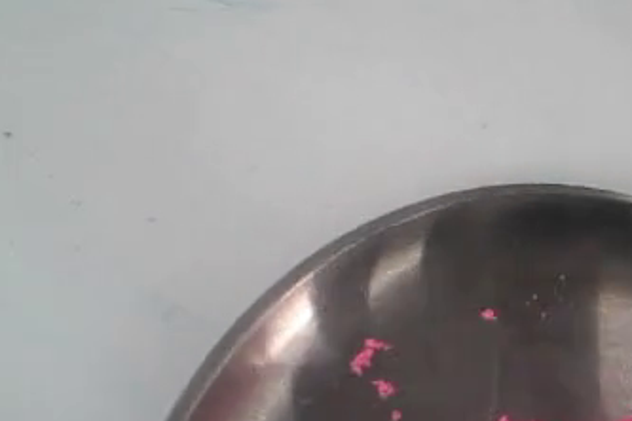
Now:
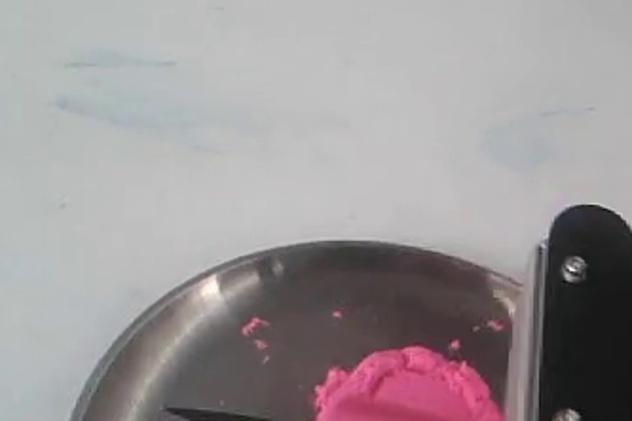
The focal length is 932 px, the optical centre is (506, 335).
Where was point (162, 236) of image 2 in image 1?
[191, 184]
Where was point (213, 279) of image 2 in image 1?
[303, 286]
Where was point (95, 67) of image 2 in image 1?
out of view
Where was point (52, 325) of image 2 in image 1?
[22, 391]
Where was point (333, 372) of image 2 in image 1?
out of view
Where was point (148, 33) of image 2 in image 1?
out of view
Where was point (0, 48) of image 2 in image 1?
out of view
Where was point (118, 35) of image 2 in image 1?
out of view
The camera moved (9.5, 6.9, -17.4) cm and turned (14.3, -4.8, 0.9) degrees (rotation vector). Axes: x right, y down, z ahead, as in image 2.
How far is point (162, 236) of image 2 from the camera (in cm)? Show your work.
Match in image 1: (191, 184)
Lens distortion: small
With the camera's turn undone = (191, 184) rotated by (-14.3, 4.8, -0.9) degrees = (278, 423)
Shift in y = 423 − 236 = 187 px
Pixels from centre = 423 − 335 = 88 px
Depth = (focal length × move down − pixels from centre × move ahead) / shift = (932 × 6.9 − 88 × (-17.4)) / 187 = (6430.8 − (-1531.2)) / 187 = 7962 / 187 = 42.6 cm
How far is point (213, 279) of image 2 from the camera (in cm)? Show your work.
Match in image 1: (303, 286)
Lens distortion: small
With the camera's turn undone = (303, 286) rotated by (-14.3, 4.8, -0.9) degrees = (382, 523)
Shift in y = 523 − 279 = 244 px
Pixels from centre = 523 − 335 = 188 px
Depth = (focal length × move down − pixels from centre × move ahead) / shift = (932 × 6.9 − 188 × (-17.4)) / 244 = (6430.8 − (-3271.2)) / 244 = 9702 / 244 = 39.8 cm
